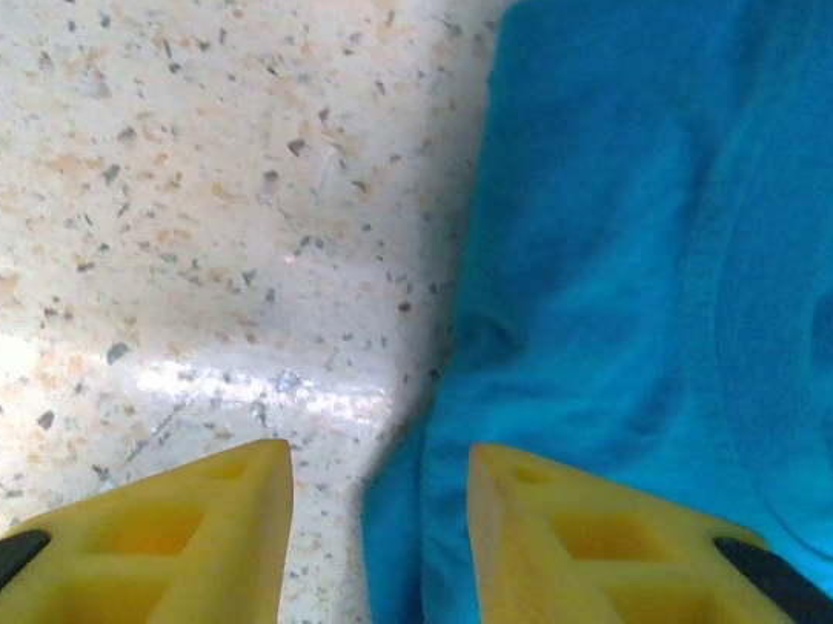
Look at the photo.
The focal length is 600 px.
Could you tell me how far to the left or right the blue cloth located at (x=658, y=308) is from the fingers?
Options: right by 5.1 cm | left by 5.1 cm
right by 5.1 cm
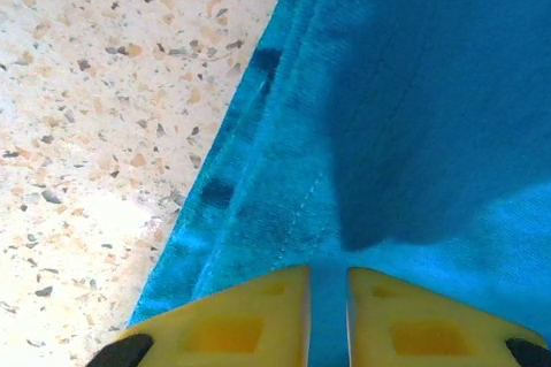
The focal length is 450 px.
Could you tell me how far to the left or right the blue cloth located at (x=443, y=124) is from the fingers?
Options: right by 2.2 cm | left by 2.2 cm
right by 2.2 cm
